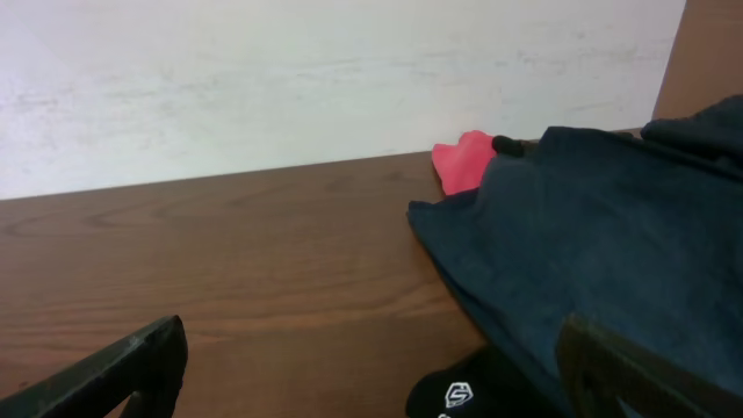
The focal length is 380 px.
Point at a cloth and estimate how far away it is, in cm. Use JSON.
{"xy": [462, 158], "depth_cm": 49.5}
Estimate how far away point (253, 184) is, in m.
0.56
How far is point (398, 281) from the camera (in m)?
0.35
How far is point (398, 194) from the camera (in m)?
0.50
